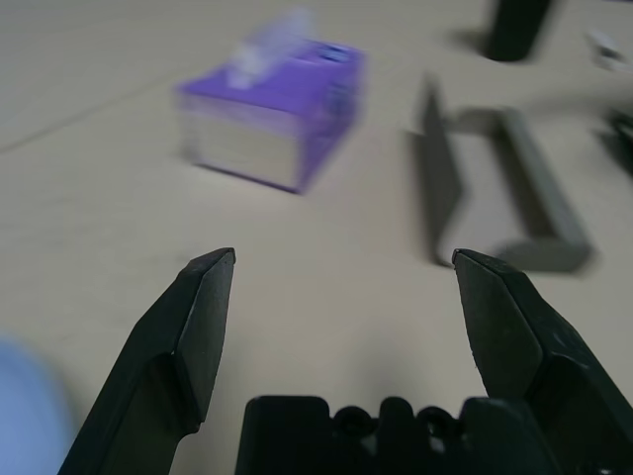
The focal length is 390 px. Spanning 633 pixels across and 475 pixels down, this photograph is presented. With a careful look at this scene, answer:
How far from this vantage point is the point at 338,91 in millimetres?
284

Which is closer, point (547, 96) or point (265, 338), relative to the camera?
point (265, 338)

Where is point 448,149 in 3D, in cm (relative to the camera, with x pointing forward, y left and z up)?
(23.2, -7.7, 5.1)

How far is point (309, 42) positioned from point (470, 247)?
0.200 meters

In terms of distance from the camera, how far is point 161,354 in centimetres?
7.5

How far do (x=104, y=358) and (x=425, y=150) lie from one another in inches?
9.38

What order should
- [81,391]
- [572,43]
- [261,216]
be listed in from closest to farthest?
[81,391] < [261,216] < [572,43]

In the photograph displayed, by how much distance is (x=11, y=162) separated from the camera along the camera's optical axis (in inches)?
12.40

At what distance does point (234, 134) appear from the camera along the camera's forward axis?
0.268 metres

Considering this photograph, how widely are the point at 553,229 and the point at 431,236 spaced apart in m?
0.066

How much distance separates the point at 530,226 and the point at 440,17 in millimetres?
445

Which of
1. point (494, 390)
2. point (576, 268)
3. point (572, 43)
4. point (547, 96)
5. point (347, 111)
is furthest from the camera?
point (572, 43)

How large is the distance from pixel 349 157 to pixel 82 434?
27.1 cm

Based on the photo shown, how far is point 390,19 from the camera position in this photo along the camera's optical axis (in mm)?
557

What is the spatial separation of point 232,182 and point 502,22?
349 mm

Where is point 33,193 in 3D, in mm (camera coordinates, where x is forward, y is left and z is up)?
(285, 213, 31)

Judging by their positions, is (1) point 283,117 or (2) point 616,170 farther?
(2) point 616,170

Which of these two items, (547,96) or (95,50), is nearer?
(547,96)

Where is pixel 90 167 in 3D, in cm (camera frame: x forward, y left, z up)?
(30.7, 18.3, 5.4)

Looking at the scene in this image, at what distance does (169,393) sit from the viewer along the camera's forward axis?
79mm

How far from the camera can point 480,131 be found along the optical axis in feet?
1.057

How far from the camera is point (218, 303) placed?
10.6cm

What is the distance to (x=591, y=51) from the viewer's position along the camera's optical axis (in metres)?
0.456
